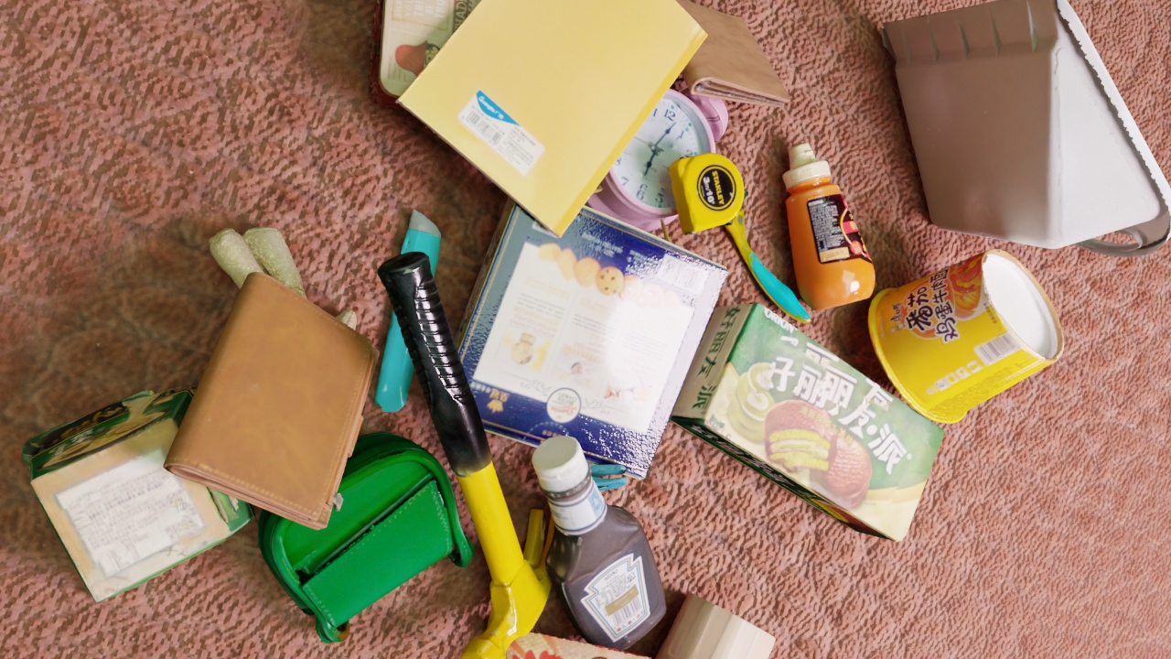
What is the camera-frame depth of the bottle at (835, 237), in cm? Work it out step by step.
Edges: (802, 142), (842, 305)
Real span parallel to the image plane: about 15.0 cm
Span in the image = sqrt((842 - 802)^2 + (305 - 142)^2) = 168 px
Focal length: about 840 px
Depth = focal length * real span / span in the image = 840 * 15.0 / 168 = 75.0 cm
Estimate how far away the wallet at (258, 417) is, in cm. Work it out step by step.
Edges: (316, 305), (240, 500)
Real span parallel to the image plane: about 12.9 cm
Span in the image = sqrt((316 - 240)^2 + (500 - 305)^2) = 209 px
Depth = focal length * real span / span in the image = 840 * 12.9 / 209 = 51.8 cm
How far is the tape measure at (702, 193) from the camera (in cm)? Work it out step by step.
Edges: (699, 154), (717, 227)
Real span parallel to the image plane: about 5.8 cm
Span in the image = sqrt((717 - 699)^2 + (227 - 154)^2) = 75 px
Depth = focal length * real span / span in the image = 840 * 5.8 / 75 = 65.0 cm
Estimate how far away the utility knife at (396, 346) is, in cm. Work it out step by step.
Edges: (427, 218), (385, 411)
Real span parallel to the image plane: about 14.8 cm
Span in the image = sqrt((427 - 385)^2 + (411 - 218)^2) = 198 px
Depth = focal length * real span / span in the image = 840 * 14.8 / 198 = 62.8 cm
